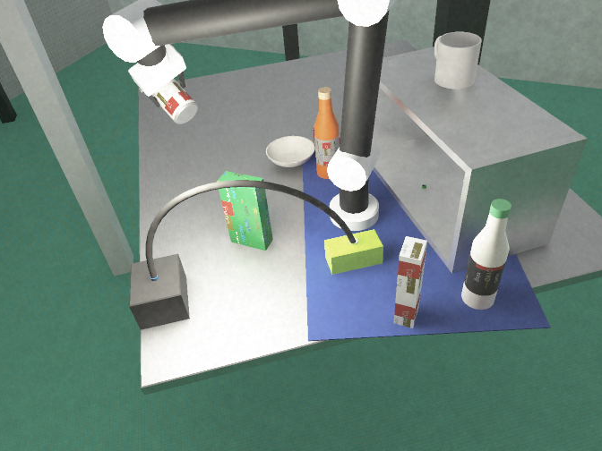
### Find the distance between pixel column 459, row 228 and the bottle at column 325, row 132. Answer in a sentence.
Measured in 3D, the distance from pixel column 459, row 228 to the bottle at column 325, row 132 is 41.2 cm.

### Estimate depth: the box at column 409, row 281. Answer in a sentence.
The distance from the camera to the box at column 409, row 281 comes out to 83.2 cm.

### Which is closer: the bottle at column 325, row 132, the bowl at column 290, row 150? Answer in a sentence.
From the camera's viewpoint, the closer of the bottle at column 325, row 132 and the bowl at column 290, row 150 is the bottle.

